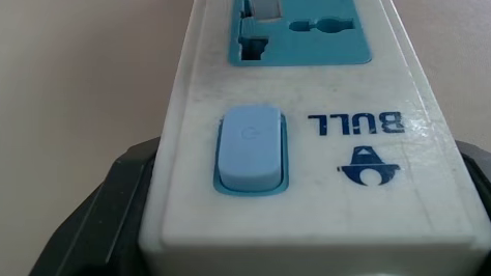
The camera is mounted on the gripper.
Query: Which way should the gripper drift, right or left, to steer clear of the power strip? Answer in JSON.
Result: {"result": "left"}
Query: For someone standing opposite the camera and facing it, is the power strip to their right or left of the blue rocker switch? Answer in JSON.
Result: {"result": "left"}
